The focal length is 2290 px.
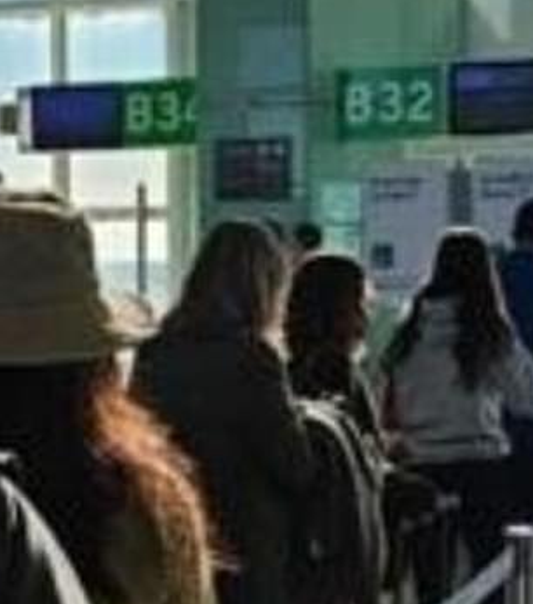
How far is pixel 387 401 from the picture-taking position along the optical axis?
6.44 meters

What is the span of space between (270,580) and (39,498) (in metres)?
2.00

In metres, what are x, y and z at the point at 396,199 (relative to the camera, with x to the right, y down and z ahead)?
(0.62, -0.49, 10.97)

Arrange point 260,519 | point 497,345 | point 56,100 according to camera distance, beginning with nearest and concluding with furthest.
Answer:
point 260,519 < point 497,345 < point 56,100

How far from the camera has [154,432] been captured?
7.33ft

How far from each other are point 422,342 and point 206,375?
92.6 inches

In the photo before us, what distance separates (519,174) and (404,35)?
12.0ft

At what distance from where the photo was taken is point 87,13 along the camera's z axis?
681 inches

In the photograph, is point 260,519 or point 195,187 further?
point 195,187

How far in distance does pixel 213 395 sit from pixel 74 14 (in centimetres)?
1364

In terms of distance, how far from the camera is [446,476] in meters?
6.44

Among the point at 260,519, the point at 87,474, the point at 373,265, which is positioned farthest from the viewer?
the point at 373,265

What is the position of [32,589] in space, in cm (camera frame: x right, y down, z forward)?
(-15, 18, 147)

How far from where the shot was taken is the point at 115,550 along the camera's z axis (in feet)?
6.86

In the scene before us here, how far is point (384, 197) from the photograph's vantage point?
10998mm

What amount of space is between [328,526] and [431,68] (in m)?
8.60

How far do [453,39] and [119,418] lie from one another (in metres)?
13.4

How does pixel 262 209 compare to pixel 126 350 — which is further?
pixel 262 209

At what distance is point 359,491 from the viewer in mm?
4385

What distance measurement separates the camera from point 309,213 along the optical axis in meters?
12.1

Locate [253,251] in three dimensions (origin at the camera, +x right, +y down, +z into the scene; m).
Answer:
(-0.02, -0.09, 4.01)

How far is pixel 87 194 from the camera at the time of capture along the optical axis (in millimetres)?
17379

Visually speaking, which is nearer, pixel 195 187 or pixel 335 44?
pixel 335 44
